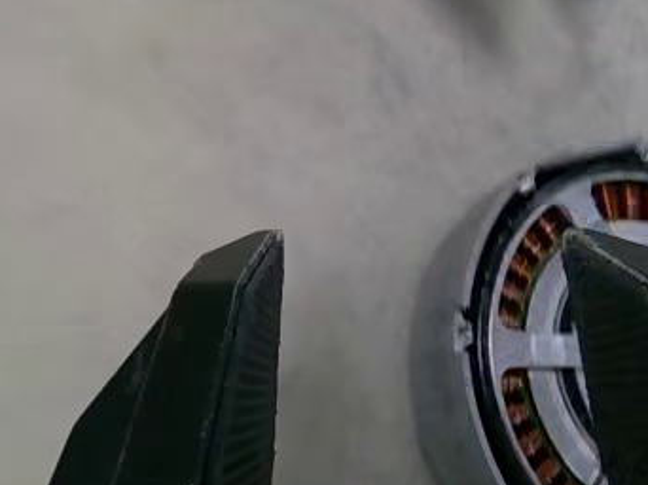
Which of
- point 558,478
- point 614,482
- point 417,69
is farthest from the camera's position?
point 417,69

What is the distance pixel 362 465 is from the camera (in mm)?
132

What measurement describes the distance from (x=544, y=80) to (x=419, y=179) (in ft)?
0.143

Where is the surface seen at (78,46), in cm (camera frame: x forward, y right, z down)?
(14.1, -4.7, -3.7)

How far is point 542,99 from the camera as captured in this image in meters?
0.168

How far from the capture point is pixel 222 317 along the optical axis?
75 millimetres

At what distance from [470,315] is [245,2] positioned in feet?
0.256

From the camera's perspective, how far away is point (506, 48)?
169 mm

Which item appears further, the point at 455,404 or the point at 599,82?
the point at 599,82

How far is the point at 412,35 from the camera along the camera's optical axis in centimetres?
16.2

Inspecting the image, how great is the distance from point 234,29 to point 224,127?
2.2 cm

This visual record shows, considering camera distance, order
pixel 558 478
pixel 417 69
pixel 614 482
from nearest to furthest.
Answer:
pixel 614 482 < pixel 558 478 < pixel 417 69

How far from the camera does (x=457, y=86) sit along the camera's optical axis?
162 mm

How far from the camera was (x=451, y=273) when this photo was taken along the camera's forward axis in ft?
0.469

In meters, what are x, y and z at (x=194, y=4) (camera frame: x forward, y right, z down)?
(0.149, -0.026, -0.048)

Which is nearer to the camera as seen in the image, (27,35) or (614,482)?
(614,482)

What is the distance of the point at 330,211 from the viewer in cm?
14.4

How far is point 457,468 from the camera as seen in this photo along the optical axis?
0.438ft

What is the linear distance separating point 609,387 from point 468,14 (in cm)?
10.7

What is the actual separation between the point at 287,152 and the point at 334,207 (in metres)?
0.014

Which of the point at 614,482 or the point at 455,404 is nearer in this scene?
the point at 614,482

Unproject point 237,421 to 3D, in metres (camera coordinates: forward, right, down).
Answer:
(0.071, -0.008, 0.017)

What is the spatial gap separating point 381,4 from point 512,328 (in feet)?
0.252
